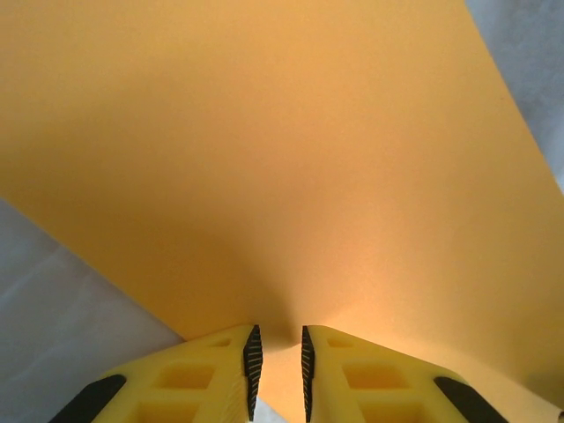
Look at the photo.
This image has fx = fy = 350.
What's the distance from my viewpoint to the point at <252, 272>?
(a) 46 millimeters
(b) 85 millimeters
(b) 85 millimeters
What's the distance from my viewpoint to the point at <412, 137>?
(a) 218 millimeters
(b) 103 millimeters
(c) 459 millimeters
(b) 103 millimeters
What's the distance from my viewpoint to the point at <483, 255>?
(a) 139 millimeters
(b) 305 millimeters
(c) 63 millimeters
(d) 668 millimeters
(a) 139 millimeters
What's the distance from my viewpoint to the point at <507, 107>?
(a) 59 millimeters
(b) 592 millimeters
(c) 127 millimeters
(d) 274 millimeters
(c) 127 millimeters
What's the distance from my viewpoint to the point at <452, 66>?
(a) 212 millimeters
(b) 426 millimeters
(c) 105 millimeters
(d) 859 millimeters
(c) 105 millimeters
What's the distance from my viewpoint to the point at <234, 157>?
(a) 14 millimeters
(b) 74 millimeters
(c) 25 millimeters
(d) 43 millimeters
(b) 74 millimeters
